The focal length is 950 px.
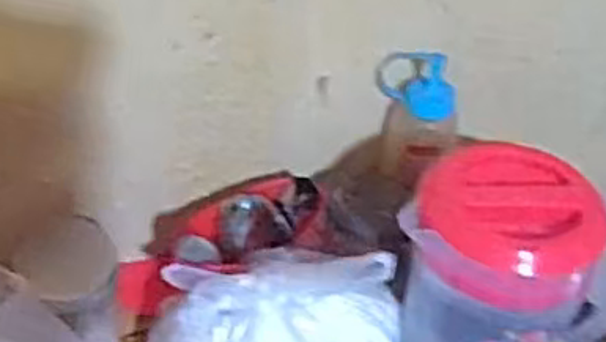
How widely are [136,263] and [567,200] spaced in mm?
421

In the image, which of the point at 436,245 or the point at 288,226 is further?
the point at 288,226

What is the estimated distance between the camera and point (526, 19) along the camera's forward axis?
92.9cm

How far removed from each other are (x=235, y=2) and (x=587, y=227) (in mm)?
321

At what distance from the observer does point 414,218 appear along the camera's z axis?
0.698m

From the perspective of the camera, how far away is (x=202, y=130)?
846 mm

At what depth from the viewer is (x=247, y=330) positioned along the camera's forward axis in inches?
28.27

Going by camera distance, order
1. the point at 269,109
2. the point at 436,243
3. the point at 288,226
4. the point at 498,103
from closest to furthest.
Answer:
the point at 436,243 → the point at 288,226 → the point at 269,109 → the point at 498,103

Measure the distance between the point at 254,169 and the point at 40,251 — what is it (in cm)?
22.0

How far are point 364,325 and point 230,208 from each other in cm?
17.2

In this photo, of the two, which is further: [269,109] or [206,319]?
[269,109]

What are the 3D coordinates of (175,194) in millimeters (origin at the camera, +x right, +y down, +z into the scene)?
(-119, 22, 882)

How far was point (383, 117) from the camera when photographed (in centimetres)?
92.5

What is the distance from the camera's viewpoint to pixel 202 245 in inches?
30.27

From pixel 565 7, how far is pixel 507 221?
0.341 m

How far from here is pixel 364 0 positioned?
0.840 m

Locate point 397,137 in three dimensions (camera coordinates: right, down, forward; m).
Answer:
(0.090, -0.032, 0.932)

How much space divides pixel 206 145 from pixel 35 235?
0.616 ft

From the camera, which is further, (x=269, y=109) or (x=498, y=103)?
(x=498, y=103)

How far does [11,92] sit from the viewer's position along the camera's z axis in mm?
800

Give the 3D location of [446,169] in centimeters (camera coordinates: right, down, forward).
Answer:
(10.1, -0.2, 70.1)

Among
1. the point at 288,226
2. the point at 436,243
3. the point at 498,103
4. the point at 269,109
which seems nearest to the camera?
the point at 436,243

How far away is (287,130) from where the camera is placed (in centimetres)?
88.2
